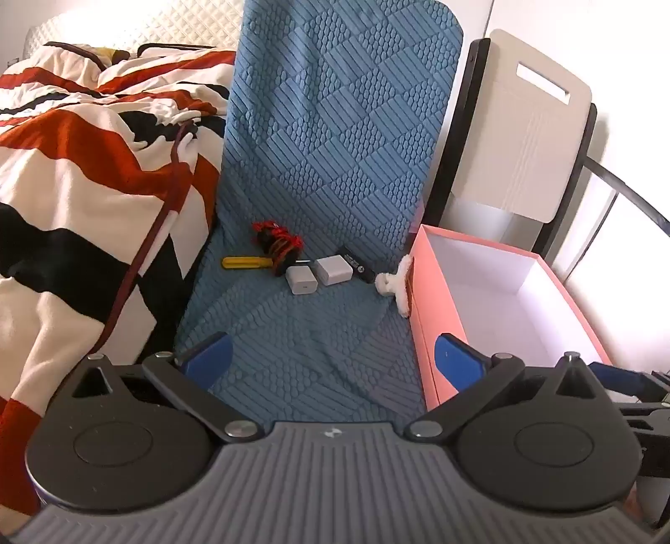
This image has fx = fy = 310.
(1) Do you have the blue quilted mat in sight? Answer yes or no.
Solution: yes
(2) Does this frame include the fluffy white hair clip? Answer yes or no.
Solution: yes
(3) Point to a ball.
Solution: not in the image
